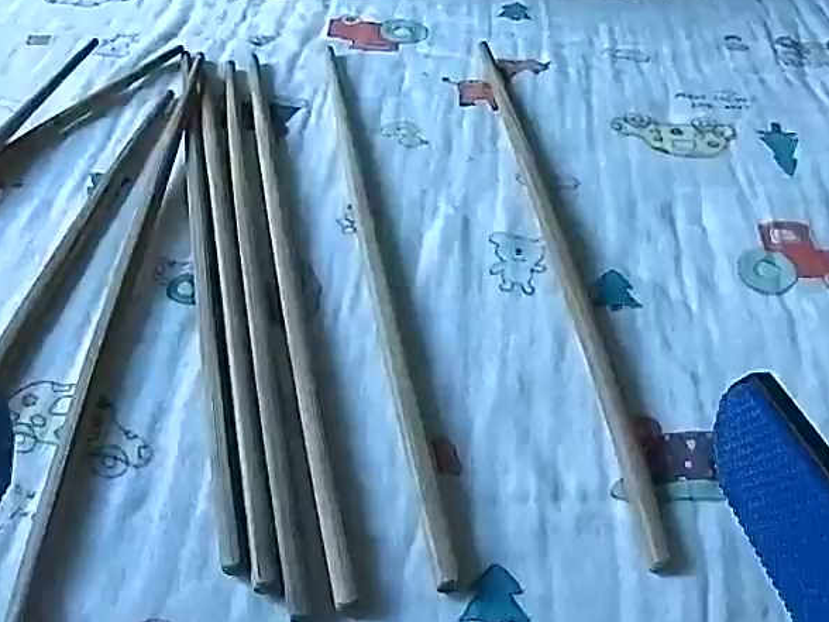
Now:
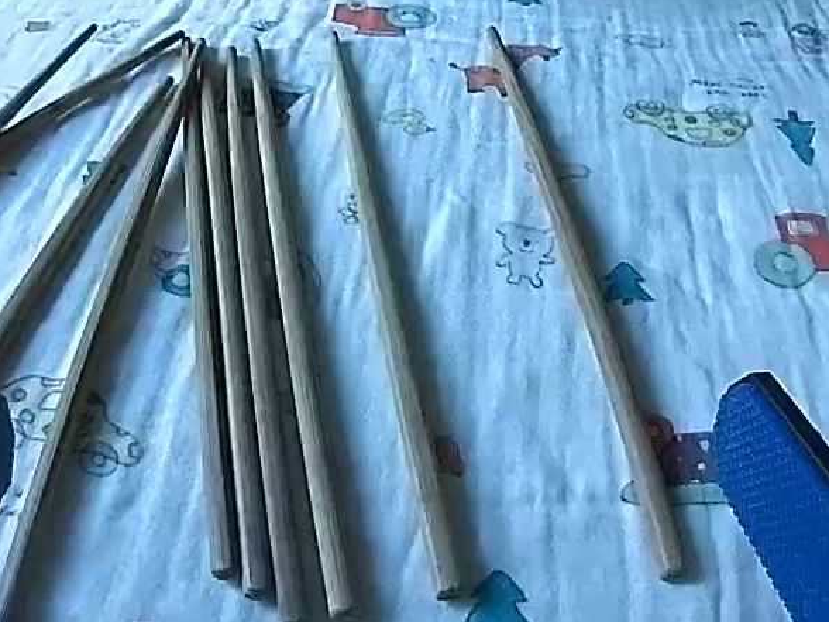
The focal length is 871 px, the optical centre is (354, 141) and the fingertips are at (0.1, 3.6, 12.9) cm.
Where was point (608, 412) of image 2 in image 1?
[598, 413]
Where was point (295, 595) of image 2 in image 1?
[301, 590]
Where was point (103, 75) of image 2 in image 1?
[105, 89]
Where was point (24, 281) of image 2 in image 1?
[32, 290]
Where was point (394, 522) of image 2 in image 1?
[395, 520]
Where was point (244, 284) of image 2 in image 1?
[247, 292]
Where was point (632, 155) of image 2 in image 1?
[619, 167]
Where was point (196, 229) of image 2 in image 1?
[199, 238]
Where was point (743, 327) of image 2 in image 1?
[726, 332]
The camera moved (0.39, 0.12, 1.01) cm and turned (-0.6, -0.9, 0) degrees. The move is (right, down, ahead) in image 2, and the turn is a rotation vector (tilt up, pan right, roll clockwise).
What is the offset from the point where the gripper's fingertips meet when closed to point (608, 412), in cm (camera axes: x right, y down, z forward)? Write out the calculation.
Match in image 1: (598, 413)
Lens distortion: too large to triangulate
Depth by eye ≈ 22.0 cm
Right of the camera ≈ 6.9 cm
Down from the camera ≈ 7.3 cm
Offset = (right, down, depth) − fingertips = (6.9, 7.3, 22.0) − (0.1, 3.6, 12.9) = (6.8, 3.7, 9.1) cm
Between the fingers? no
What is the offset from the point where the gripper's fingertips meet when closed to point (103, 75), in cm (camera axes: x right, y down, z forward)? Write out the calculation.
Match in image 1: (105, 89)
Lens distortion: small
With the camera's turn undone = (105, 89) rotated by (0.6, 0.9, 0) degrees = (120, 80)
Shift in x = 120 − 103 = 17 px
Pixels from centre = 120 − 354 = -234 px
Depth = (focal length × move right − pixels from centre × move ahead) ÷ shift = (871 × 0.39 − (-234) × 1.01) ÷ 17 = (339.69 − (-236.34)) ÷ 17 = 576.03 ÷ 17 = 33.9 cm
Right of the camera ≈ -10.1 cm
Down from the camera ≈ -2.7 cm
Offset = (right, down, depth) − fingertips = (-10.1, -2.7, 33.9) − (0.1, 3.6, 12.9) = (-10.2, -6.3, 21.0) cm
Between the fingers? no
